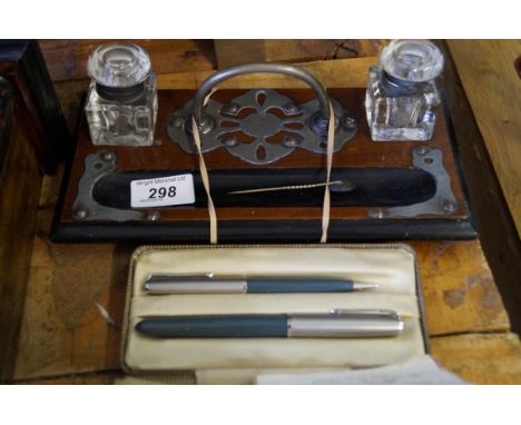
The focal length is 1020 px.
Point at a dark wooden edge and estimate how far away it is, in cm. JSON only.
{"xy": [265, 233], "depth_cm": 55.5}
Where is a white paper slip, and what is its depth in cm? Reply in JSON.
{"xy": [371, 376], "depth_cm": 50.4}
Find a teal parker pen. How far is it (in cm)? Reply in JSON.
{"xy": [276, 325], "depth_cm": 51.8}
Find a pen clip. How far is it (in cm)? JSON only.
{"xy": [365, 313], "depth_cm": 52.6}
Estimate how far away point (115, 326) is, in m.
0.54
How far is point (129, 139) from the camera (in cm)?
59.1
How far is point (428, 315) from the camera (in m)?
0.54
